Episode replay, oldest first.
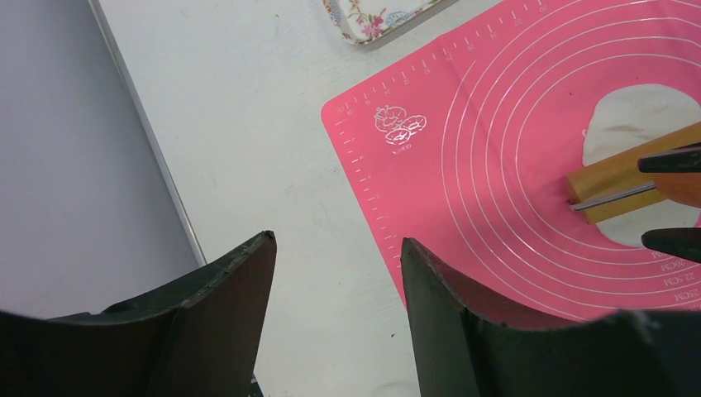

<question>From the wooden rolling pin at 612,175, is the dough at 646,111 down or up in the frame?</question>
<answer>up</answer>
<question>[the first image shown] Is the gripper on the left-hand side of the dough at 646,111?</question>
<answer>Yes</answer>
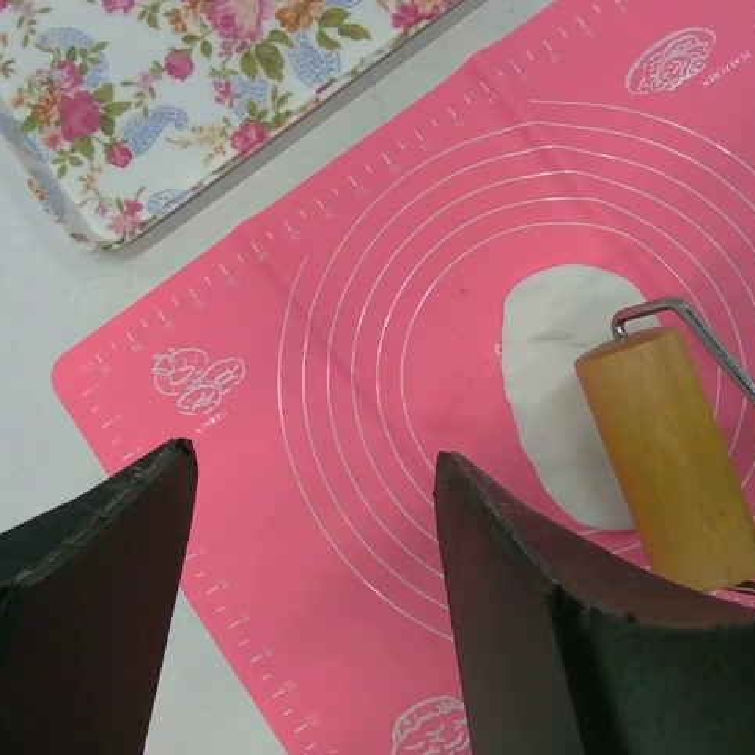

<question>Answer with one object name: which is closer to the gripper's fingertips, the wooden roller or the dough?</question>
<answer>wooden roller</answer>
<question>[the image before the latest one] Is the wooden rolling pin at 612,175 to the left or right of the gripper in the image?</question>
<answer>right</answer>
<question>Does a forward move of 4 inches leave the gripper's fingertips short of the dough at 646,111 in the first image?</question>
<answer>Yes</answer>
